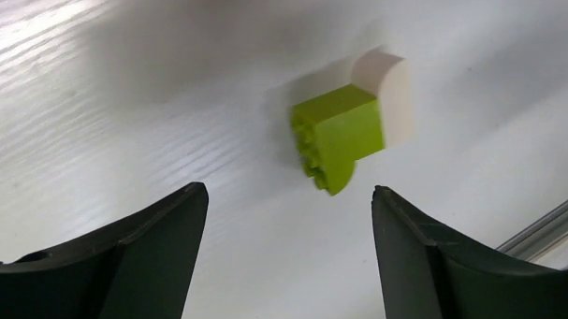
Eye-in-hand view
lateral offset of the yellow-green lego at <338, 129> from the gripper fingers? Answer in mm. Positive means right.
Answer:
26
Moving forward 100 mm along where it's aimed, does the hand stay short of the yellow-green lego at <338, 129>? (yes/no)
Answer:
No.
